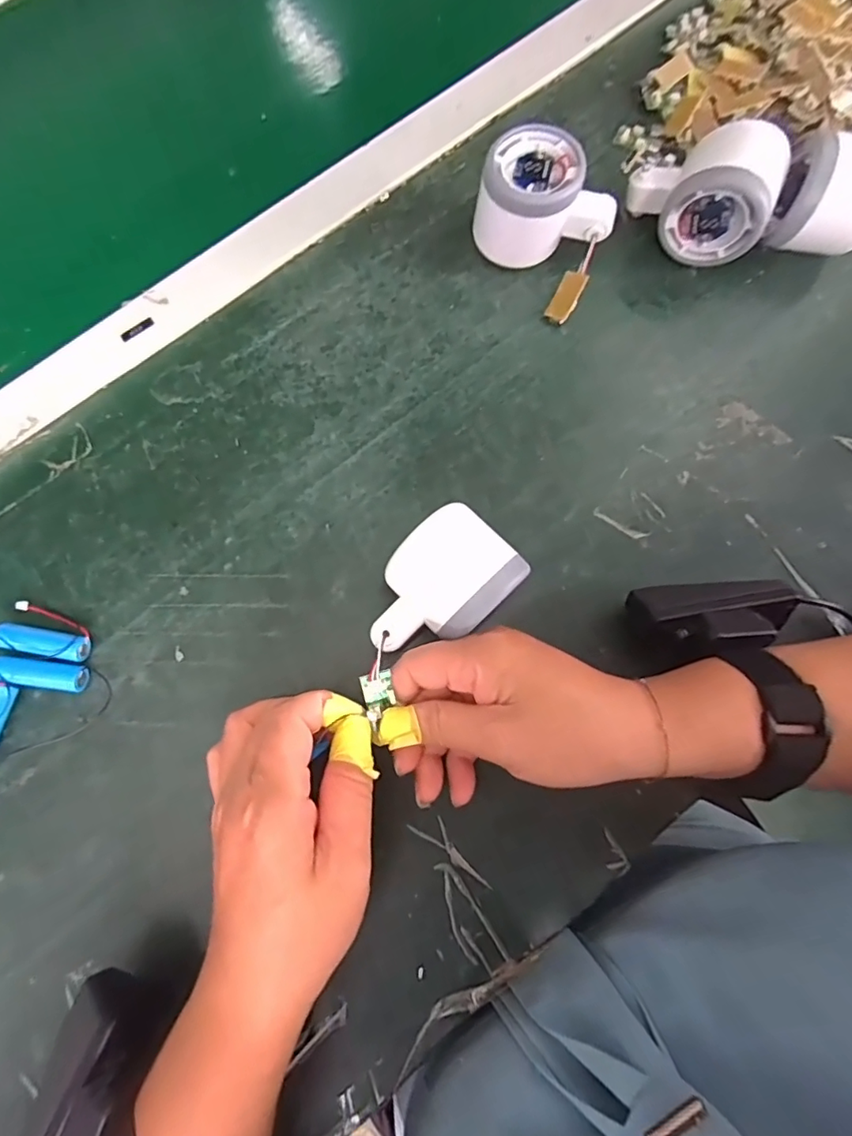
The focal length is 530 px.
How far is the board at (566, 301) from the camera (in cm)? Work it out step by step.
Opposite edges: (580, 271), (552, 324)
Physical size ≈ 3.9 cm
Size in pixels = √((580 - 552)² + (324 - 271)²) = 60 px
Depth = focal length × physical size / size in pixels = 530 × 3.9 / 60 = 34.5 cm
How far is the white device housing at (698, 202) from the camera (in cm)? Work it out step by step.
Opposite edges: (632, 215), (785, 135)
Physical size ≈ 10.7 cm
Size in pixels = √((785 - 632)² + (215 - 135)²) = 173 px
Depth = focal length × physical size / size in pixels = 530 × 10.7 / 173 = 32.8 cm
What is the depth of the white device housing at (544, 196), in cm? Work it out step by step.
Opposite edges: (528, 123), (528, 268)
Physical size ≈ 9.2 cm
Size in pixels = 268 - 123 = 145 px
Depth = focal length × physical size / size in pixels = 530 × 9.2 / 145 = 33.6 cm
